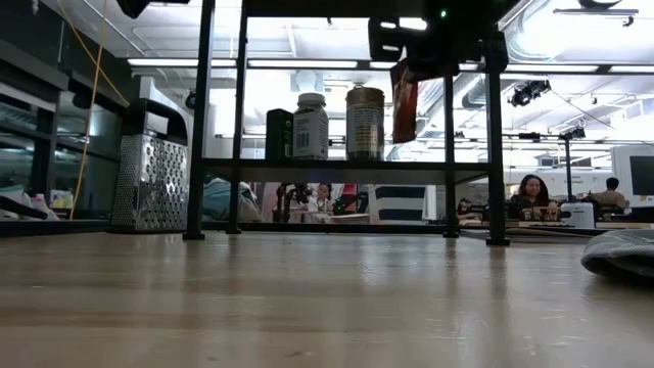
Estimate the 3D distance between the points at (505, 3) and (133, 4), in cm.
43.4
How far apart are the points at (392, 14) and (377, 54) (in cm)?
5.3
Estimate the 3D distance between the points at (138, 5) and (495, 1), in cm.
42.0
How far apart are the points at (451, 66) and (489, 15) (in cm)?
10.5
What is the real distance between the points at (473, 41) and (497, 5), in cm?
5.3
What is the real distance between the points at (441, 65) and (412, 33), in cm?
6.2
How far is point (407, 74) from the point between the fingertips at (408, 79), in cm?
1.4
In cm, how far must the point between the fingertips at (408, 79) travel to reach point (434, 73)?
6.1
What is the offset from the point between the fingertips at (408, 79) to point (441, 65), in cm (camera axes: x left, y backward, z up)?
-2.7, 6.6, -0.4
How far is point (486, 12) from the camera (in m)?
0.318
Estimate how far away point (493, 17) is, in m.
0.324
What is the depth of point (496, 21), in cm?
33.4
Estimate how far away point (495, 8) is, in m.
0.312
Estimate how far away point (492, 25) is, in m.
0.337
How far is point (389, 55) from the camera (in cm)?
37.6
